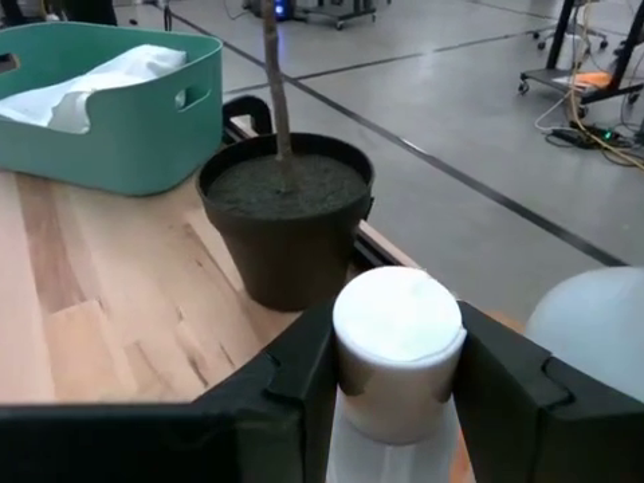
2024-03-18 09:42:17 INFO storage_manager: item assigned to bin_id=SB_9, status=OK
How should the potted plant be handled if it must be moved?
Keep it upright, holding the pot

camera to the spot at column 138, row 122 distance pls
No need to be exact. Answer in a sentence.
From the viewpoint of this photo, the spot at column 138, row 122 is 0.4 m away.

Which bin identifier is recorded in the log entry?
SB_9

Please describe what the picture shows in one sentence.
A black gripper holds a white-topped object beside a wooden table on which a dark plant pot and a green bin containing white cloth are placed.

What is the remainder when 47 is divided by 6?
The remainder is 5

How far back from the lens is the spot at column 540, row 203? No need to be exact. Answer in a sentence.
Seen from the camera, the spot at column 540, row 203 lies at a depth of 2.0 m.

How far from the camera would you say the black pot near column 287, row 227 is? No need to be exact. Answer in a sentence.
The distance from the camera to the black pot near column 287, row 227 is 0.3 m.

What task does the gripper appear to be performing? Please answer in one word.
Grasping

